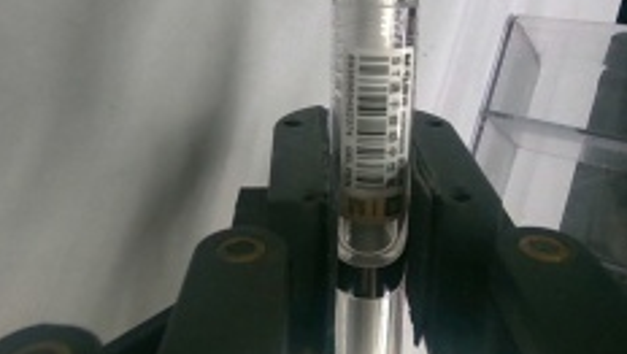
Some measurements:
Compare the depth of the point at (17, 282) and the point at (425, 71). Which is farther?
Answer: The point at (425, 71).
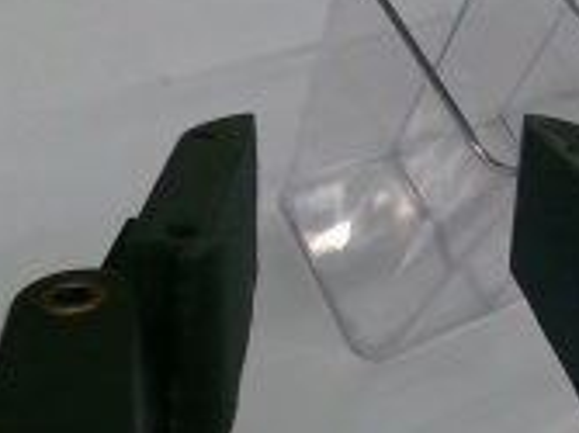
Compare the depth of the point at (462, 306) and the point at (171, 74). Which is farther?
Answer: The point at (171, 74).
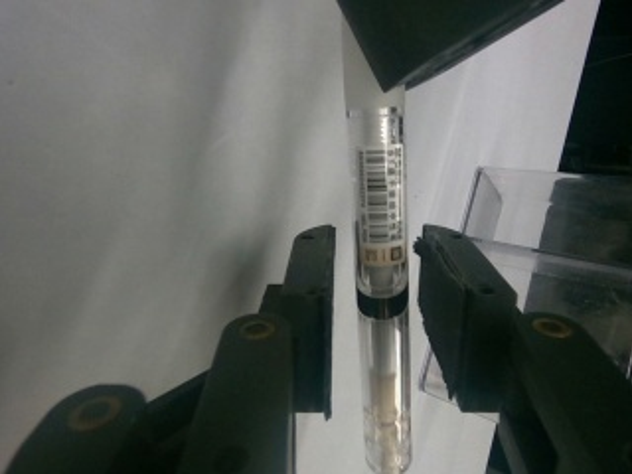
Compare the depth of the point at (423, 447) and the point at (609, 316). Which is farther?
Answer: The point at (423, 447).
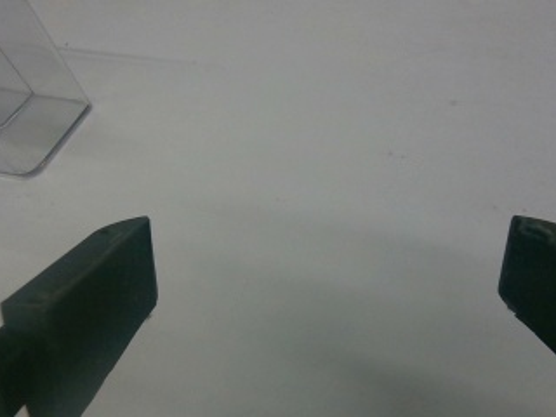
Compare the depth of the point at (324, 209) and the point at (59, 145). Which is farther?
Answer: The point at (59, 145).
